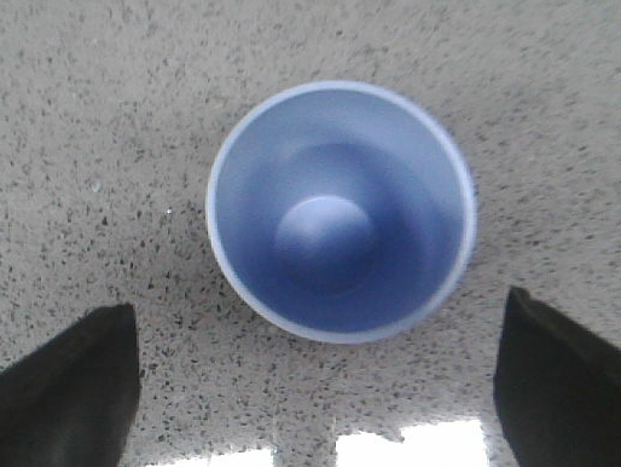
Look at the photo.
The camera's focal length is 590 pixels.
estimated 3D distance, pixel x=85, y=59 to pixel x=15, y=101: 3.8 centimeters
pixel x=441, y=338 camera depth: 27.2 centimeters
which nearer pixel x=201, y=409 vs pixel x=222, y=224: Pixel x=222, y=224
